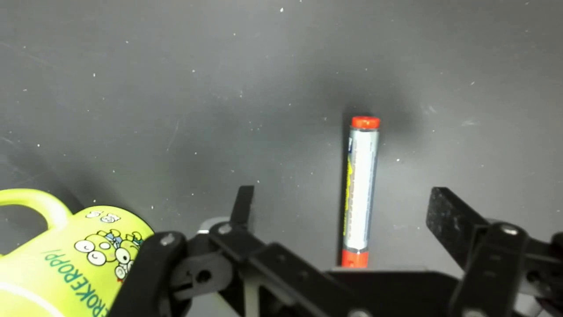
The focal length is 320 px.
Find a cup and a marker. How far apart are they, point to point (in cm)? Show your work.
Cup: pixel (84, 264), depth ≈ 18.5 cm
Marker: pixel (361, 189), depth ≈ 21.2 cm
Offset in the image plane ≈ 17.0 cm
Depth offset = 21.2 - 18.5 = 2.7 cm
Total distance = √(offset in the image plane² + depth offset²) = √(17.0² + 2.7²) = 17.2 cm
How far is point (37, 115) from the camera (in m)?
0.233
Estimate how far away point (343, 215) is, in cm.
23.7
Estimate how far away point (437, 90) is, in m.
0.209
